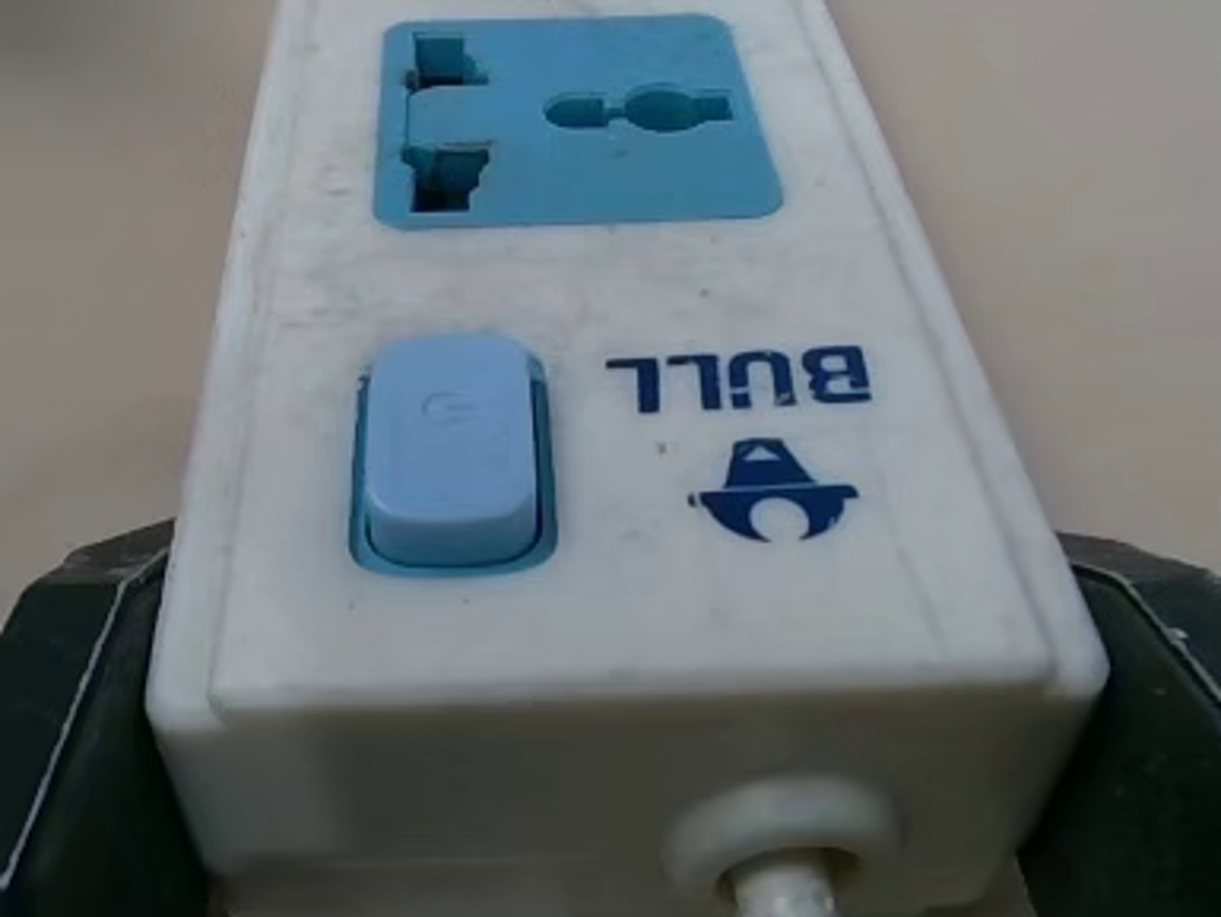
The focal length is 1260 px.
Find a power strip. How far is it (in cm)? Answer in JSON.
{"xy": [616, 566], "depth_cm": 7.3}
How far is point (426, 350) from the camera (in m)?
0.081
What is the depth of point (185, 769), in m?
0.070
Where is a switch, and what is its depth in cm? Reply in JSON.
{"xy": [448, 439], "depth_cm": 7.6}
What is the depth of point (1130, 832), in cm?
7.0
